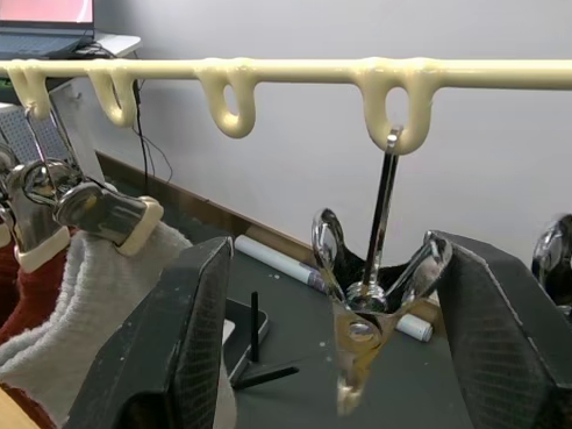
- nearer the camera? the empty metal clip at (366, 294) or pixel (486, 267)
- pixel (486, 267)
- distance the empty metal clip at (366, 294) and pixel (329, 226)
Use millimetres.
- 17 millimetres
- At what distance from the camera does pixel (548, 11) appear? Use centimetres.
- 64.7 centimetres
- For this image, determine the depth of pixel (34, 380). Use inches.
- 6.3 inches
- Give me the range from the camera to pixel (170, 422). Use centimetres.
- 6.1 centimetres
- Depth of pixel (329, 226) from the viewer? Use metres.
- 0.101 metres
